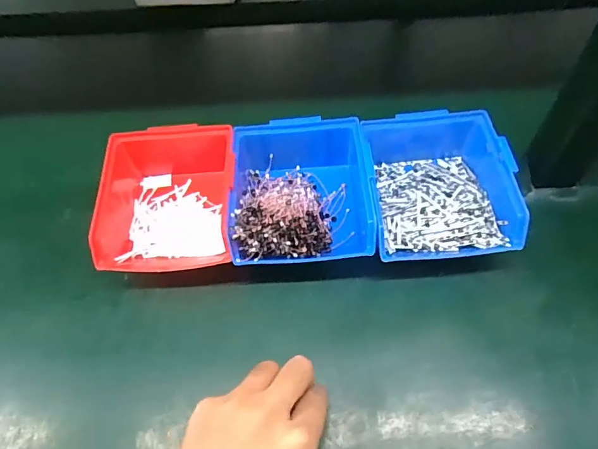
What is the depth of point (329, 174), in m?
0.360
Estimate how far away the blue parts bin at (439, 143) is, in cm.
39.7
